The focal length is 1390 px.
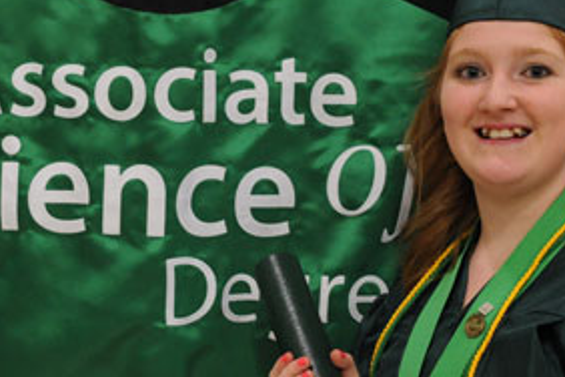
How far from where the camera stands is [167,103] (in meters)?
1.81

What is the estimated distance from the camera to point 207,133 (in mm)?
1820

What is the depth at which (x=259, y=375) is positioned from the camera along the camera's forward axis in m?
1.81

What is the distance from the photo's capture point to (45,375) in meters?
1.78

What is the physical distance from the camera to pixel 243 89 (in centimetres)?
183

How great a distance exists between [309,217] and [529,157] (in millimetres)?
391

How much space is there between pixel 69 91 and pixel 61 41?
7 centimetres

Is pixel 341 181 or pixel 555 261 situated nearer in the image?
pixel 555 261

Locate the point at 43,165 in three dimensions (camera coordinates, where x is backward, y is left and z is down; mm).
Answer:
(-1791, 309, -30)

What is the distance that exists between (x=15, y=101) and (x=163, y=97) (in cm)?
19

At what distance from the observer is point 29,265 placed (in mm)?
1786

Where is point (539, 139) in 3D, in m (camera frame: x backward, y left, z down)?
(-1.53, -0.28, -0.05)

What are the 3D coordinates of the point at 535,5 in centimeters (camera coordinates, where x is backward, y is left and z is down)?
(-155, -28, -20)

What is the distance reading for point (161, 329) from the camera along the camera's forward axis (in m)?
1.80

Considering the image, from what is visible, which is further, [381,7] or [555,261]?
[381,7]

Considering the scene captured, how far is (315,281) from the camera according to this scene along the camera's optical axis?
6.01 ft

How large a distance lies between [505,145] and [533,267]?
0.45ft

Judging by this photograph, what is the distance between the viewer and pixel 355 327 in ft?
6.00

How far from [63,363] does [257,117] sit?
1.34ft

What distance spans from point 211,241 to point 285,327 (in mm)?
236

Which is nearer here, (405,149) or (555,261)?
(555,261)
